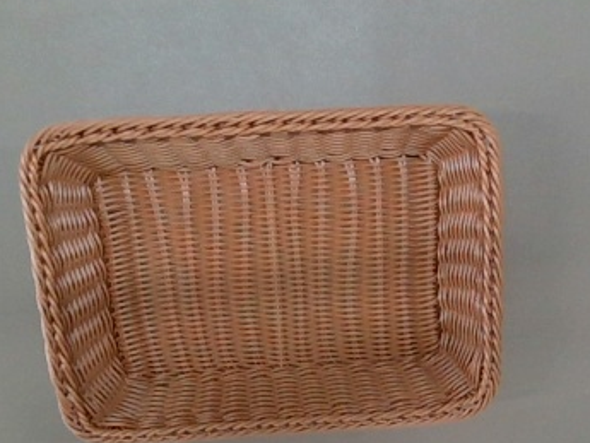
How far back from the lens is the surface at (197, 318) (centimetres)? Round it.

55 centimetres or so.

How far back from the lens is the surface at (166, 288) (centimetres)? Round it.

55 centimetres or so.

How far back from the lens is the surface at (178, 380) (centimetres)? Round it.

55 centimetres or so.

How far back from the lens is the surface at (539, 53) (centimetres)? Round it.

53 centimetres or so.

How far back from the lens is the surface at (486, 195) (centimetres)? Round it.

49 centimetres or so.

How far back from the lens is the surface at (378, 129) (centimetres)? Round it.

49 centimetres or so.

